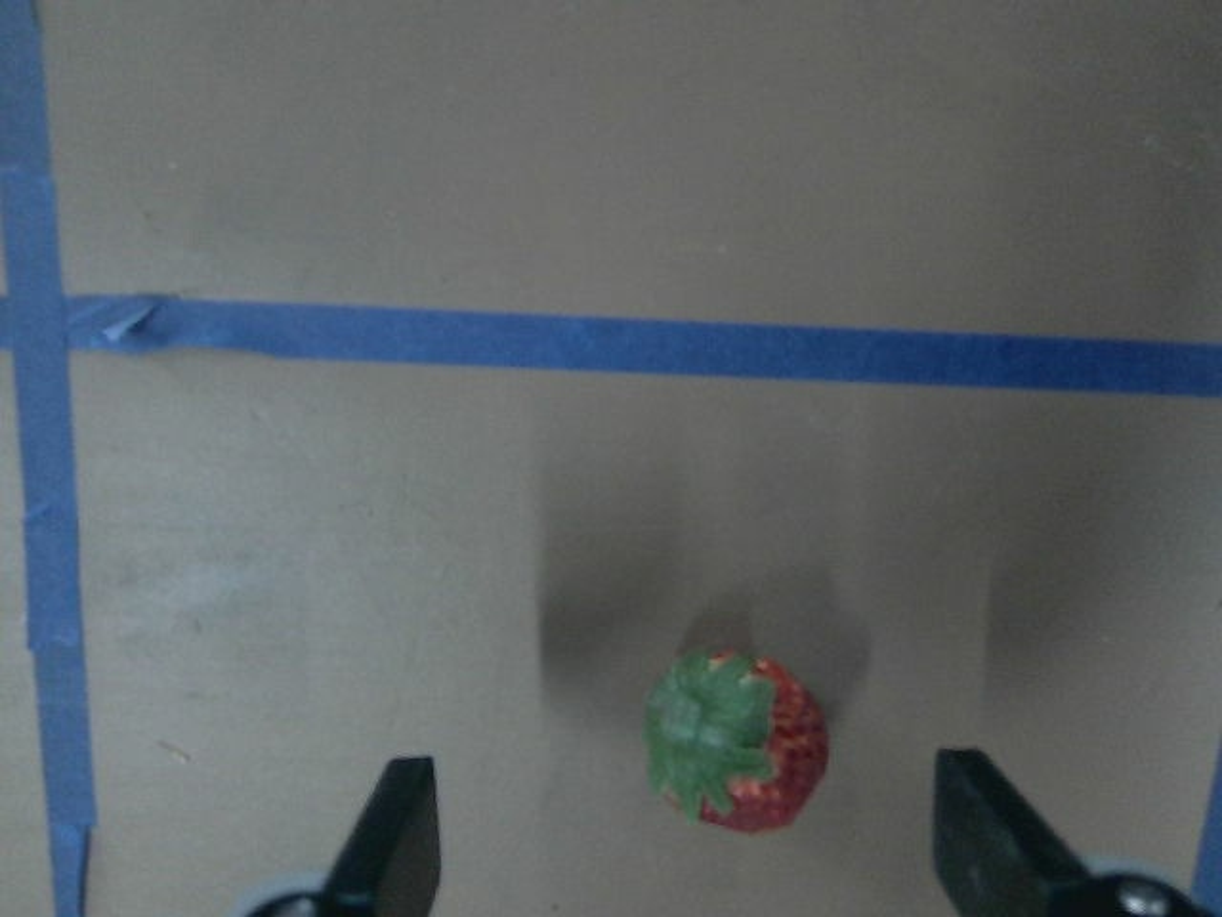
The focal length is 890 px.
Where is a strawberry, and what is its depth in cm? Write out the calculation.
Position in the image: (736, 730)
Opposite edges: (646, 742), (827, 742)
Span in the image = 827 - 646 = 181 px
Real span ≈ 3.2 cm
Distance = focal length · real span / span in the image = 890 · 3.2 / 181 = 15.7 cm
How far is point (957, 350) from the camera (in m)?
0.163
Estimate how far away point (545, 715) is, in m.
0.176
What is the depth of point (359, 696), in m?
0.174
